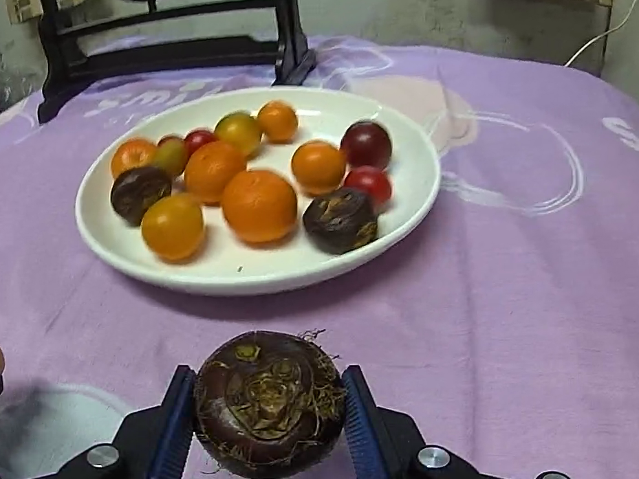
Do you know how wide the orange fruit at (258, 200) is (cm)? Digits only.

4.5

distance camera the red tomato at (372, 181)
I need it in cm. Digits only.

25.5

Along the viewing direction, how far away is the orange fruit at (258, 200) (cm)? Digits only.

24.0

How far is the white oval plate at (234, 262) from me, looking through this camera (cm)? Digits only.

25.1

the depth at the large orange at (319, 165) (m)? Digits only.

0.267

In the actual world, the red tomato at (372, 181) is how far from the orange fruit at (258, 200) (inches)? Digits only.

2.9

